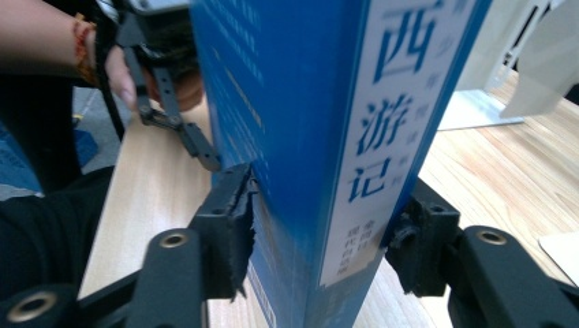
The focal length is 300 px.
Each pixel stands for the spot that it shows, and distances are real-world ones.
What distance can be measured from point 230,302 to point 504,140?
0.353 meters

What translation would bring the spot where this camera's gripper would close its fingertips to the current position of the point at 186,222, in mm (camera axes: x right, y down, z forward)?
(-94, 42, 135)

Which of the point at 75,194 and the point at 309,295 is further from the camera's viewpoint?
the point at 75,194

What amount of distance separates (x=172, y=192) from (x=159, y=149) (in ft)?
0.219

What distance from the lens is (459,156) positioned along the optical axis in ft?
1.063

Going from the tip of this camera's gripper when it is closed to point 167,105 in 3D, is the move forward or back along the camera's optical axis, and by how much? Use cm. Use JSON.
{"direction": "forward", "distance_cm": 10.9}

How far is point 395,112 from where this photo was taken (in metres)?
0.053

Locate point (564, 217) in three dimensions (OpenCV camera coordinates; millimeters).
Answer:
(247, 49, 264)

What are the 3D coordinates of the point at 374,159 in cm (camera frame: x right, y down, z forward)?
(1.7, -0.1, 5.9)

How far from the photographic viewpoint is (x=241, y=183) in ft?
0.282

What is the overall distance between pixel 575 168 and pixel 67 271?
0.523m

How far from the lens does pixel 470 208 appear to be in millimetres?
269

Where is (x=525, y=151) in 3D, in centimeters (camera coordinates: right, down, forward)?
(26.8, -1.5, 33.5)

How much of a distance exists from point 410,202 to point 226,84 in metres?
0.073

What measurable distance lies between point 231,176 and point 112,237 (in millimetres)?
197

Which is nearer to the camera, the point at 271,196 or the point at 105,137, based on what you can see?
the point at 271,196

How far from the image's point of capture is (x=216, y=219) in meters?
0.071

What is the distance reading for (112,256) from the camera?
0.728 ft

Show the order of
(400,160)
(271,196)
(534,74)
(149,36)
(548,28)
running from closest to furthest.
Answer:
(400,160), (271,196), (149,36), (548,28), (534,74)

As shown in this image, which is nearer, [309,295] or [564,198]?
[309,295]

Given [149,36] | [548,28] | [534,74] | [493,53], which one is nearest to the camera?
[149,36]

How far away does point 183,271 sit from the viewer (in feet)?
0.190

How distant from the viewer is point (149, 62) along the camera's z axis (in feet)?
0.737

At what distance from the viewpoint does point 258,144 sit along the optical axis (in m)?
0.084

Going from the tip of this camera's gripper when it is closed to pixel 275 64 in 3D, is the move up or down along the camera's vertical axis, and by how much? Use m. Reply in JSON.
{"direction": "up", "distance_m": 0.026}

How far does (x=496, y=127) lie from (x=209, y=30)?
38.6cm

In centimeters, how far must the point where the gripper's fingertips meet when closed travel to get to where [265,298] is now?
9.4
